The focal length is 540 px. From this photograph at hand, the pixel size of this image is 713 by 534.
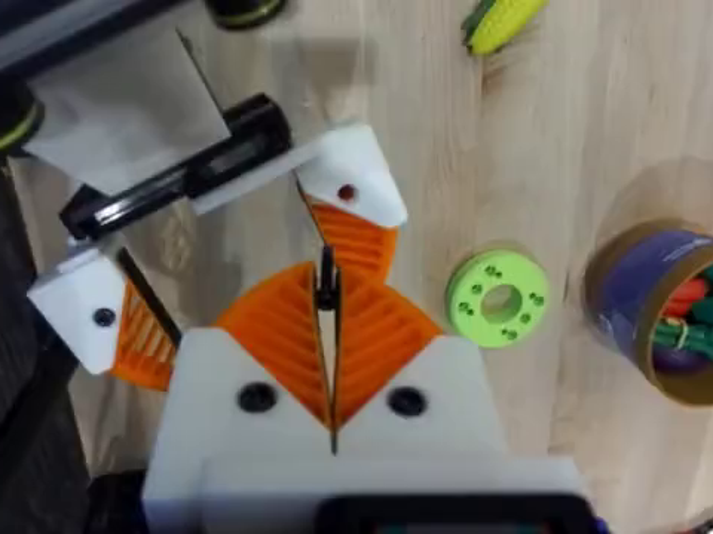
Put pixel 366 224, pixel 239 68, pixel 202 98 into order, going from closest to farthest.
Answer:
pixel 202 98
pixel 366 224
pixel 239 68

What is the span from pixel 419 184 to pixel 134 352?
0.882 ft

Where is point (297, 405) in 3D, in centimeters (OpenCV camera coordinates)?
(-1.5, 3.6, 14.0)

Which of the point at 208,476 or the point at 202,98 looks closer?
the point at 208,476

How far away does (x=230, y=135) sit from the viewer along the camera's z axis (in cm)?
21.7

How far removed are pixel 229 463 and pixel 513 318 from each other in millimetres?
411

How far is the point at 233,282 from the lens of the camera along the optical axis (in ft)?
1.466

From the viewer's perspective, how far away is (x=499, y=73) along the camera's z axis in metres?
0.429

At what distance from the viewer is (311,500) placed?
105 mm

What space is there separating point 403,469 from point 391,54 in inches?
14.05

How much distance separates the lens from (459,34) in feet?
1.352

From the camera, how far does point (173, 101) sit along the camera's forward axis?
7.28 inches

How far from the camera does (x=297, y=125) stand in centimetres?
41.1

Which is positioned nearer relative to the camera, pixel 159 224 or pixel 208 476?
pixel 208 476

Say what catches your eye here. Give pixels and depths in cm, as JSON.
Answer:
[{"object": "yellow vegetable", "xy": [501, 22], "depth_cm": 38.8}]

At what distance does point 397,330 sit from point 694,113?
436 millimetres

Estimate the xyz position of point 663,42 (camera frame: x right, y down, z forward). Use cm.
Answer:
(24.3, -18.0, 44.7)

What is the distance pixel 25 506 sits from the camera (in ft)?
4.802
